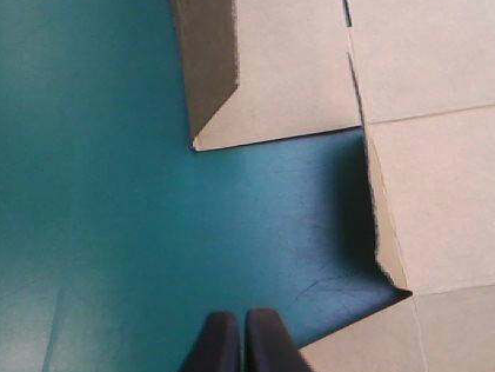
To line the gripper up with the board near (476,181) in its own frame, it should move 135 millimeters right and 35 millimeters down.
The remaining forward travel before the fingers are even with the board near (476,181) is 208 millimeters.
